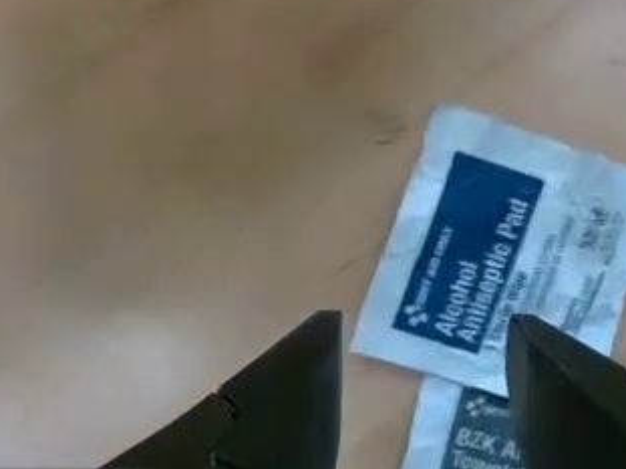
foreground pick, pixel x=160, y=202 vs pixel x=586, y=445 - Pixel x=586, y=445
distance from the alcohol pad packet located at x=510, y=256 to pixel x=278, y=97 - 2.2 inches
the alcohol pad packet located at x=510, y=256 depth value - 5.1 inches
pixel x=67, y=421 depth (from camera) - 5.4 inches
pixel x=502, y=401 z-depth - 5.3 inches
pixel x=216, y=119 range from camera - 4.9 inches
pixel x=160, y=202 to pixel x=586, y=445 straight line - 3.5 inches
